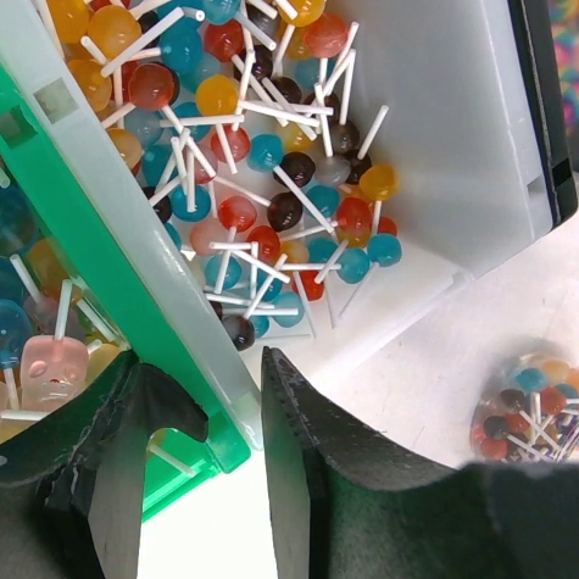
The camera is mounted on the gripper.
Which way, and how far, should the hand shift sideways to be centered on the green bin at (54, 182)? 3.1 centimetres to the left.
